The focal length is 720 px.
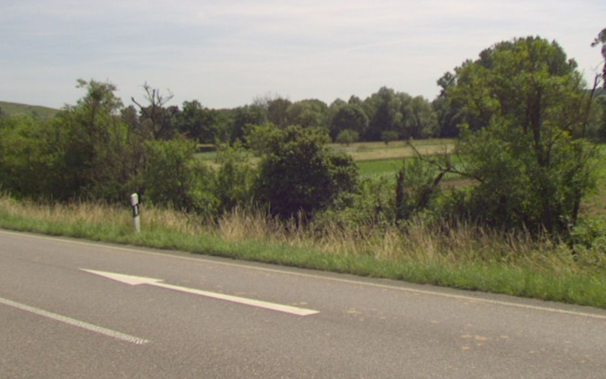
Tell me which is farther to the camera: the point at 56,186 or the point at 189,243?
the point at 56,186

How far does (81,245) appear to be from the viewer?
14532mm

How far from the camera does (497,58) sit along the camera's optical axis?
15.7 meters

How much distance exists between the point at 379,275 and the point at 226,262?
113 inches

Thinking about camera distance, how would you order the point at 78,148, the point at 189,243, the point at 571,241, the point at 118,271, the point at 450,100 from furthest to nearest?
the point at 78,148
the point at 450,100
the point at 571,241
the point at 189,243
the point at 118,271

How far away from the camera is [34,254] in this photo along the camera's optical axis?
1286 cm

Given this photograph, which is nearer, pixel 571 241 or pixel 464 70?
pixel 571 241

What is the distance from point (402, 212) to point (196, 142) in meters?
8.81

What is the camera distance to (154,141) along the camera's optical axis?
2843cm

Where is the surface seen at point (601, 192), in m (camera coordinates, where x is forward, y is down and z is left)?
(17.41, 0.06, -7.08)

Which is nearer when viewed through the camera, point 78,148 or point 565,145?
point 565,145

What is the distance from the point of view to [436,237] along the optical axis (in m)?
16.5

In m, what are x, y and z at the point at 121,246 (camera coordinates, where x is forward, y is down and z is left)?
(14.16, 1.08, 3.58)

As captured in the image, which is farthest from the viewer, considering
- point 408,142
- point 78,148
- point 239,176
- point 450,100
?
point 78,148

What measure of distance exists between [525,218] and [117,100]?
23512mm

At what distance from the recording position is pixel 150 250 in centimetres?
1350

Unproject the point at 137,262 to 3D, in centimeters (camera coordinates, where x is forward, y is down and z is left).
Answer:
(1157, 115, 267)

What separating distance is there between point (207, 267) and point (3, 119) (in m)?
38.1

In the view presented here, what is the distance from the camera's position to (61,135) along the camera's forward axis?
109 ft

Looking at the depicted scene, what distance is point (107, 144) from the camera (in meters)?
33.3

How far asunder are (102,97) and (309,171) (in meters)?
15.7

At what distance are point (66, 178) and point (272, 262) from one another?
24515 millimetres

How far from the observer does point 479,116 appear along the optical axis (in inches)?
751
